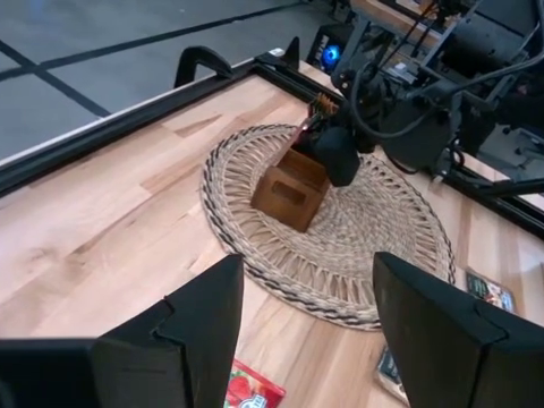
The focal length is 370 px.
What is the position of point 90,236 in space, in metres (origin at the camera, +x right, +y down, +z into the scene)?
(-0.181, 0.032, 0.366)

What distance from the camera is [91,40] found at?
7.657ft

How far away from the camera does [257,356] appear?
334 mm

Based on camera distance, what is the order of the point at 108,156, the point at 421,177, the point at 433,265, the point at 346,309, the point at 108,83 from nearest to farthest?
the point at 346,309
the point at 108,156
the point at 433,265
the point at 421,177
the point at 108,83

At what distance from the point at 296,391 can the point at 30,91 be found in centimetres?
202.4

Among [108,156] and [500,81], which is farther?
[108,156]

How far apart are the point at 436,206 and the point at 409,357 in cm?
59.8

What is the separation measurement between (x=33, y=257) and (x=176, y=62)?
2.429m

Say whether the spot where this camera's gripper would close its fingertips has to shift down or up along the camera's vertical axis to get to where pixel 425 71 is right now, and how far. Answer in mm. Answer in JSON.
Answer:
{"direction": "up", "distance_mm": 153}

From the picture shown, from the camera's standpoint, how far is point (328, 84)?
84.5 cm

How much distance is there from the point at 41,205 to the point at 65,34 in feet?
7.925

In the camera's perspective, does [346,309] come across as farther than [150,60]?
No

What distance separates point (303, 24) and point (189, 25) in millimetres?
1615

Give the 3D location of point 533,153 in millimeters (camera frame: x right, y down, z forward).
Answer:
(1888, -364, 2599)

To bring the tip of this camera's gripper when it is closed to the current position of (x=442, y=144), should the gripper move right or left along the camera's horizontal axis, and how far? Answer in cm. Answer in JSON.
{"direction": "right", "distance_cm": 14.5}

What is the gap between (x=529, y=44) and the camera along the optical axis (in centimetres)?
34.2

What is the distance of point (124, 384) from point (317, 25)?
479.5 centimetres

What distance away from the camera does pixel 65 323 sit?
0.301 meters

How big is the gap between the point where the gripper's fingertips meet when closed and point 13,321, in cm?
29.1

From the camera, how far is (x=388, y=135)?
1.138ft

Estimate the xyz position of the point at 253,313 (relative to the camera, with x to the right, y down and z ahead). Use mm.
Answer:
(-18, 109, 365)

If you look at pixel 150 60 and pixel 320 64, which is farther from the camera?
pixel 320 64

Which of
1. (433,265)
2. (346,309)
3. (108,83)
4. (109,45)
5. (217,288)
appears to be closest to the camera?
(217,288)

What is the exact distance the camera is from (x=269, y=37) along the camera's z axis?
3.437 metres

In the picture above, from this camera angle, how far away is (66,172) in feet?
1.355

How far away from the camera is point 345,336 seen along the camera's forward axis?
0.381 metres

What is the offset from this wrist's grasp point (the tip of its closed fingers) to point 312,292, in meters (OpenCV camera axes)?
(0.033, 0.079, 0.296)
